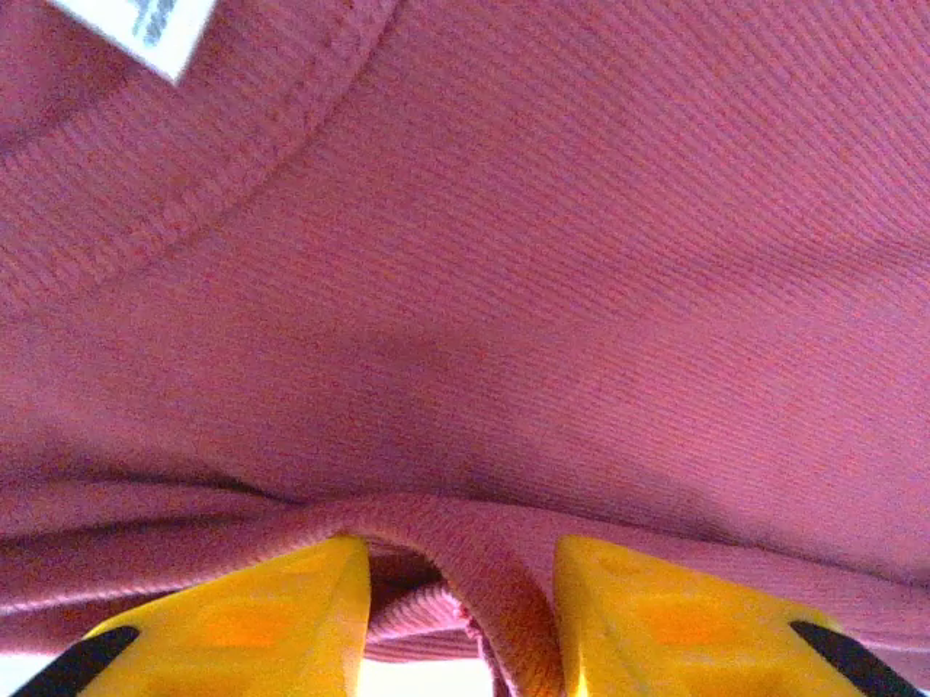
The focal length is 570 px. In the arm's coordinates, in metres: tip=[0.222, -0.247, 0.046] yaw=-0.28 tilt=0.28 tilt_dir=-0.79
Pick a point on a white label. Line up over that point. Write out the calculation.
White label: pixel (153, 29)
Going straight down, the gripper lands at: (461, 565)
Error right in the picture ≈ -0.030 m
Error up in the picture ≈ 0.076 m
Picture right, in the arm's axes = (cos(yaw), sin(yaw)) = (cos(-0.28), sin(-0.28)) = (0.961, -0.276)
Picture up, in the arm's axes = (-sin(yaw), cos(yaw)) = (0.276, 0.961)
Move = error right * picture right + error up * picture up = -0.030 * (0.961, -0.276) + 0.076 * (0.276, 0.961) = (-0.008, 0.081) m
Target = tip + move = (0.222, -0.247) + (-0.008, 0.081) = (0.214, -0.166) m
Distance to move = sqrt((-0.008)^2 + 0.081^2) = 0.081 m
Lined up before moving (within 0.02 m)? 0.081 >= 0.02, so no
